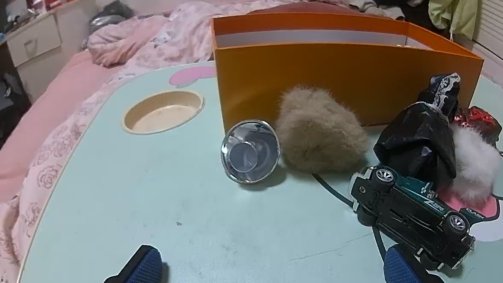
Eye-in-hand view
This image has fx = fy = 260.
is there an orange box here Yes
Where in the image can you see a pink bed? (Use 'n/a' if it's out of view.) (60, 104)
What's the actual width across the shiny metal cup (m)? (Use 'n/a' if it's out of view.) 0.03
Point to the tan fur ball, then give the depth in m. (Use 'n/a' if it's out of view.) (319, 138), 0.14 meters
